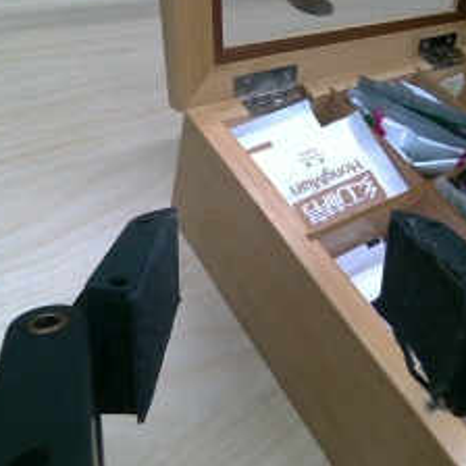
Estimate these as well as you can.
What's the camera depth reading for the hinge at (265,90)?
~21.8 centimeters
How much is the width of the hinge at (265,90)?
~2.0 centimeters
